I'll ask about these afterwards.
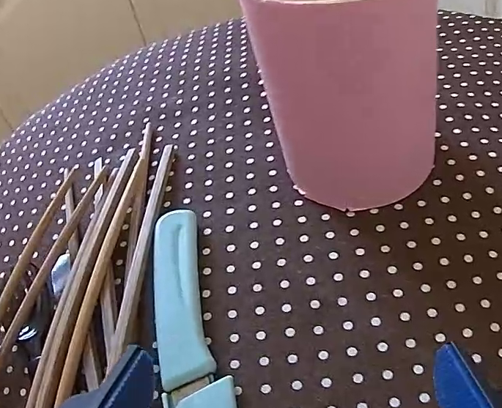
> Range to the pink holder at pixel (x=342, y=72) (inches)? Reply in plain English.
The range from the camera to the pink holder at pixel (x=342, y=72) is 6.2 in.
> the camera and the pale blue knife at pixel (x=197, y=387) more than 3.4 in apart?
Yes.
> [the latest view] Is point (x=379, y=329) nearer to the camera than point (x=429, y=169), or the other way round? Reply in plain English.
From the camera's viewpoint, the closer of point (x=429, y=169) and point (x=379, y=329) is point (x=379, y=329).
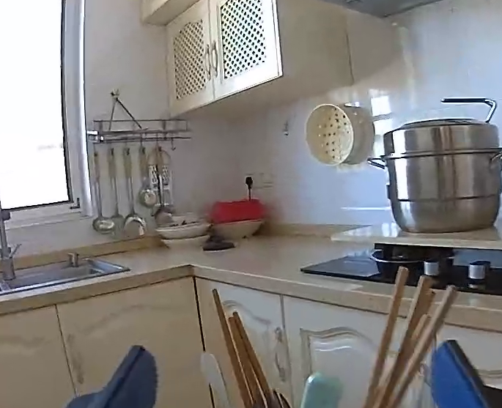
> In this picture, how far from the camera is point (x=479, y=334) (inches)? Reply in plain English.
From the viewpoint of this photo, point (x=479, y=334) is 24.4 in away.
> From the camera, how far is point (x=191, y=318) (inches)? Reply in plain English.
Point (x=191, y=318) lies at roughly 51.9 in from the camera.
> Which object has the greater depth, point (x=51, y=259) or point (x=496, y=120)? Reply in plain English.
Of point (x=51, y=259) and point (x=496, y=120), the more distant from the viewpoint is point (x=51, y=259).
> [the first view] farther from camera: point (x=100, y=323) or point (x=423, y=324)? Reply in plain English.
Of point (x=100, y=323) and point (x=423, y=324), the one sitting further away is point (x=100, y=323).
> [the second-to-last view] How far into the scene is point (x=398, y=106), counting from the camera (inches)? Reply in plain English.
Point (x=398, y=106) is at a depth of 6.7 in.
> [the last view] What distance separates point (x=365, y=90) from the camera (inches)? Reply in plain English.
From where the picture was taken, point (x=365, y=90) is about 57.4 in away.
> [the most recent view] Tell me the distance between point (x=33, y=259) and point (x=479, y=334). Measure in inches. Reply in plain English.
Going straight from point (x=33, y=259) to point (x=479, y=334) covers 58.1 in.
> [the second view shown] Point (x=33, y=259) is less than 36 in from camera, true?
No.
